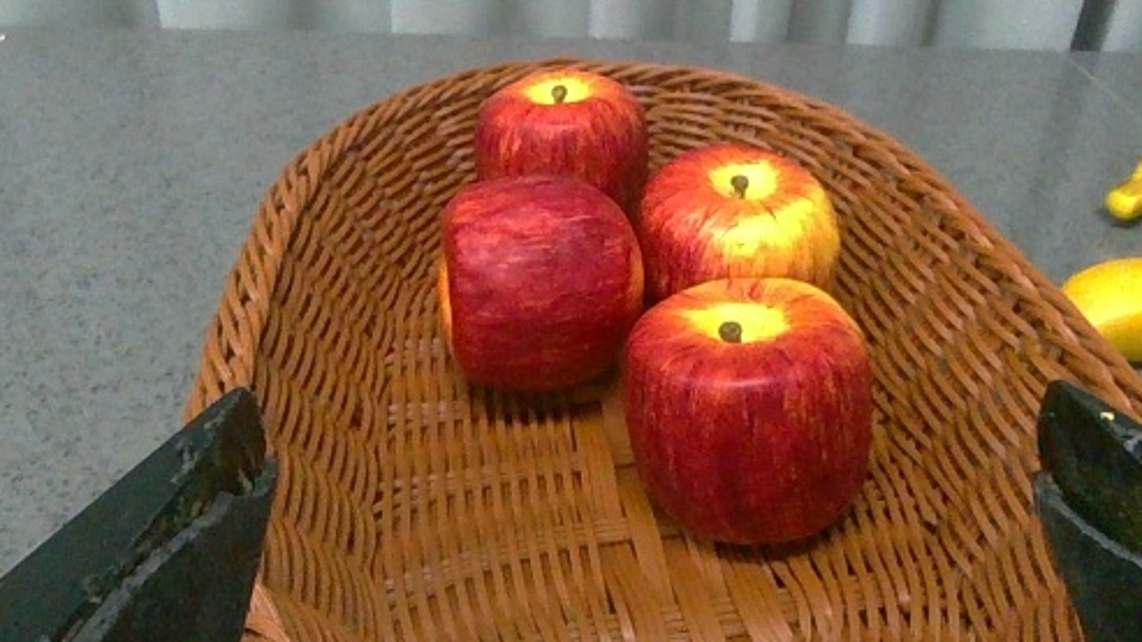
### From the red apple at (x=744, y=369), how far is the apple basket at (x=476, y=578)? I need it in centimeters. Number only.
9.1

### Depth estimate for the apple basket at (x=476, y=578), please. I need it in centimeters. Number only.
24.5

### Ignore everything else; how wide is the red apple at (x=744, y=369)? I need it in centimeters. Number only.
6.4

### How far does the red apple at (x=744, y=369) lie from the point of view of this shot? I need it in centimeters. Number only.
23.1

